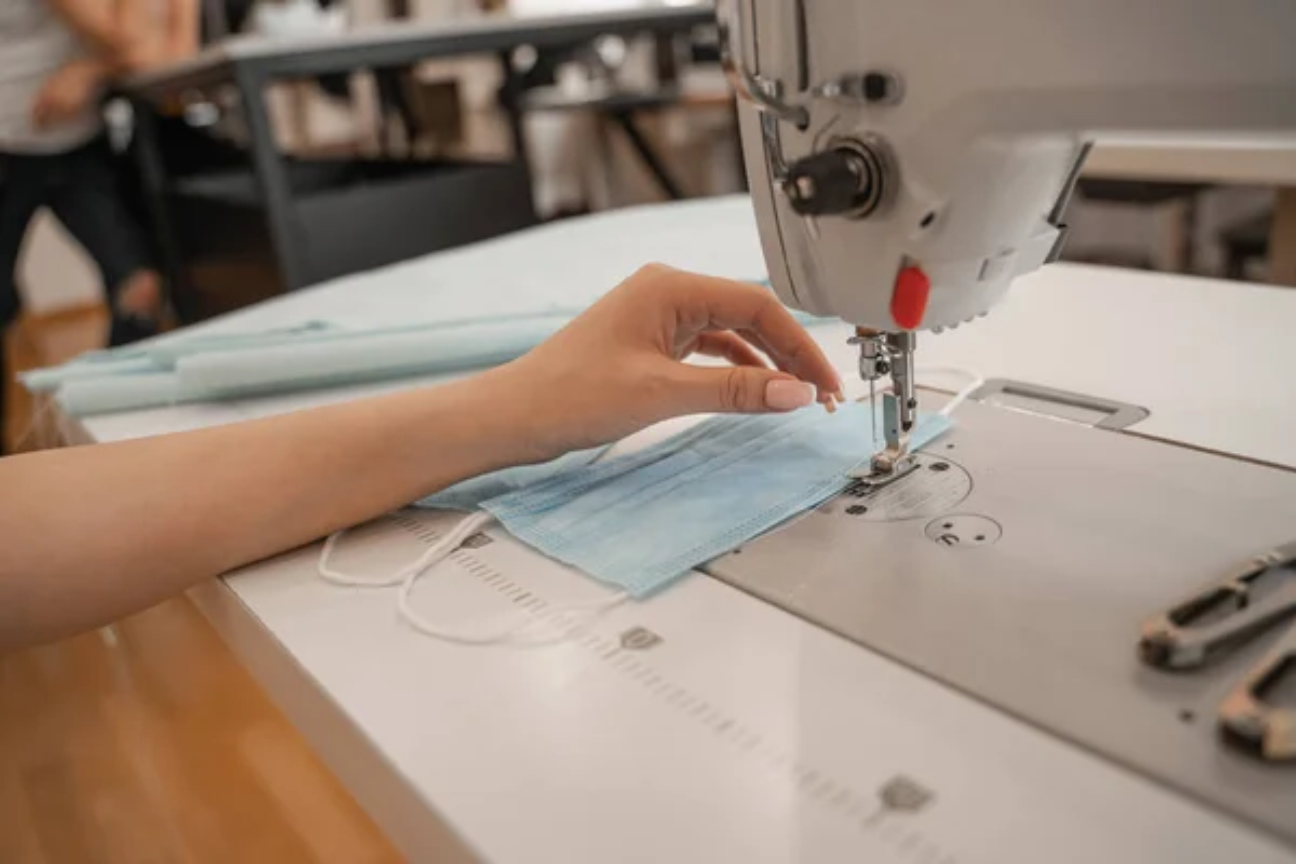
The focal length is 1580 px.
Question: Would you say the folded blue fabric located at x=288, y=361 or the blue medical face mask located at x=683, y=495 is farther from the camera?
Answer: The more distant is the folded blue fabric.

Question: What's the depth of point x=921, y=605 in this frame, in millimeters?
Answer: That's 495 mm.

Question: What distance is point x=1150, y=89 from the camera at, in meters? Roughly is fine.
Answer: Depth: 0.47 m.

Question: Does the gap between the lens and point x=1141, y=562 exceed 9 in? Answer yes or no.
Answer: Yes

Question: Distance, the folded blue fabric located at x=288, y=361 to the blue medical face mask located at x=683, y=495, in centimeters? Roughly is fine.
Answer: About 23 cm, straight-line.

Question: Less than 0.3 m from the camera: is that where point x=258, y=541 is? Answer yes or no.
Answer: No

